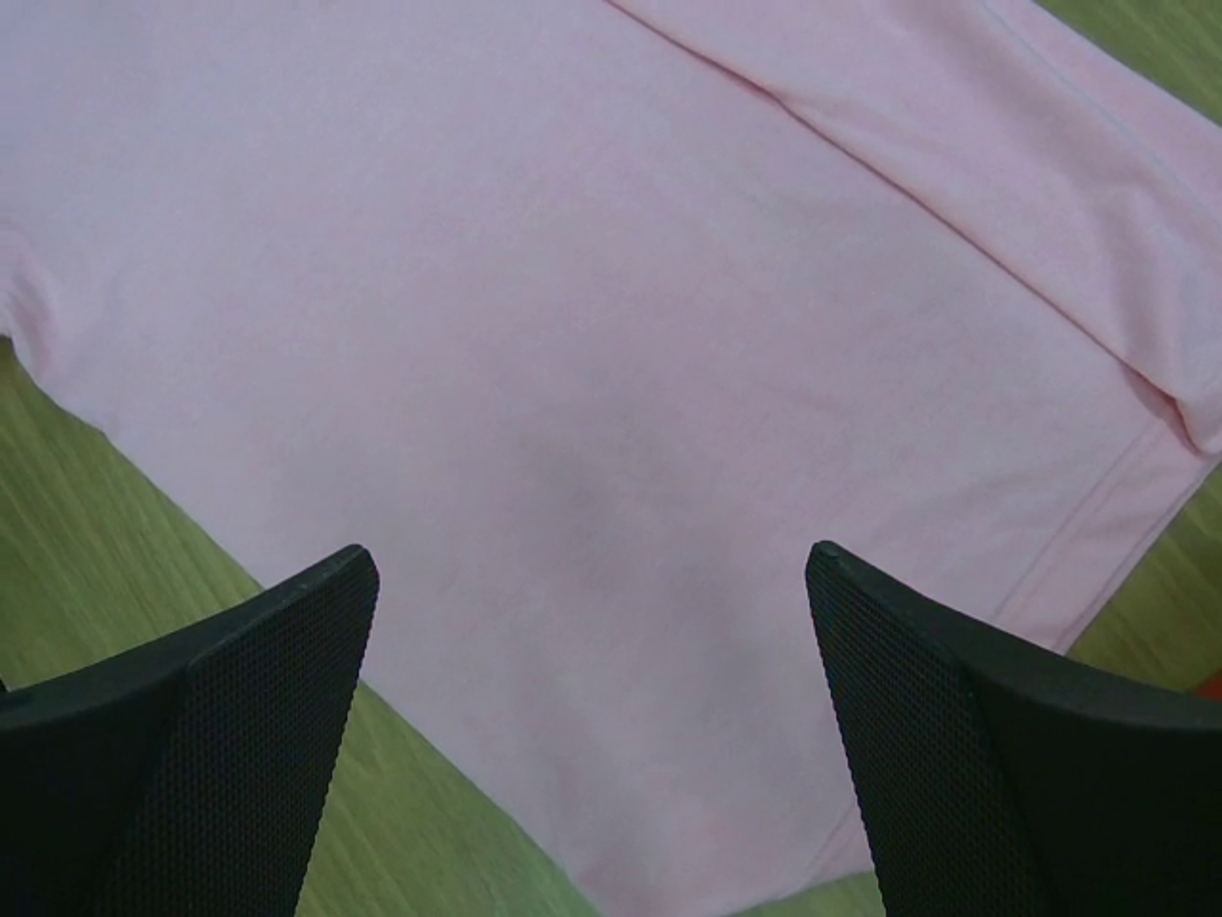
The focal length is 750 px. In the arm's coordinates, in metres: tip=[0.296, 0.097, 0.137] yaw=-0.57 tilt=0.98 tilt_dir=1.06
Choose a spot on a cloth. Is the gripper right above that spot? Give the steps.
Cloth: at (583, 306)
Where the gripper would land: (630, 551)
Offset right in the picture: about -0.016 m
Offset up in the picture: about 0.091 m
Picture right, in the arm's axes = (cos(yaw), sin(yaw)) = (cos(-0.57), sin(-0.57)) = (0.842, -0.540)
Picture up, in the arm's axes = (-sin(yaw), cos(yaw)) = (0.540, 0.842)
Move = offset right * picture right + offset up * picture up = -0.016 * (0.842, -0.540) + 0.091 * (0.540, 0.842) = (0.036, 0.085) m
Target = tip + move = (0.296, 0.097) + (0.036, 0.085) = (0.332, 0.182) m
Distance to move = sqrt(0.036^2 + 0.085^2) = 0.092 m
Lined up (within 0.02 m)? 0.092 >= 0.02, so no
